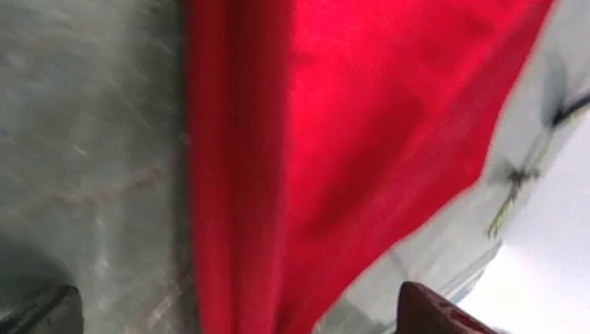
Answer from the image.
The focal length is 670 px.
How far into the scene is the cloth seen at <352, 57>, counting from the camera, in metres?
0.180 m
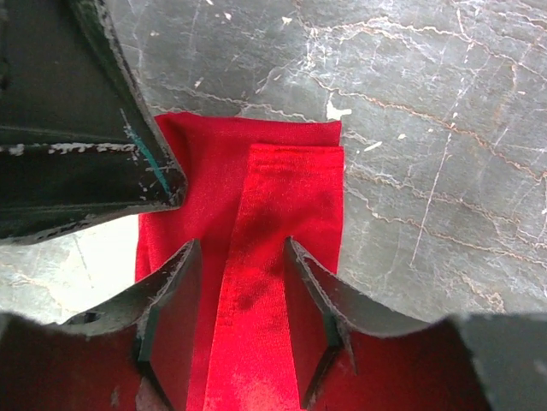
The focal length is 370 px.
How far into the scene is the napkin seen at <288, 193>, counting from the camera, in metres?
0.163 m
